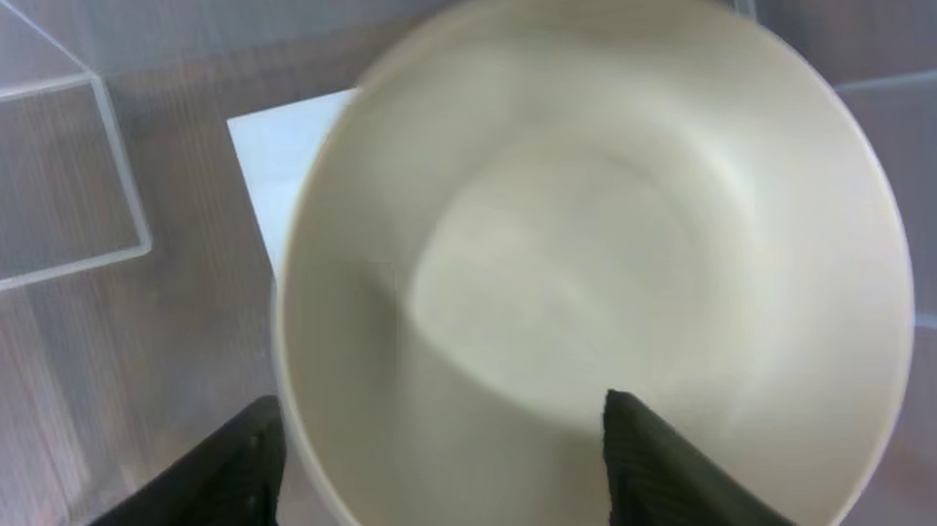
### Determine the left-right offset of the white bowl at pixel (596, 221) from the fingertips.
Right by 67 millimeters.

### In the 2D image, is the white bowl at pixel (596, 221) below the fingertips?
No.

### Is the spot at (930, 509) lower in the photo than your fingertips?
Yes.

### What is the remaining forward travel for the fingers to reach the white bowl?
Around 130 millimeters.

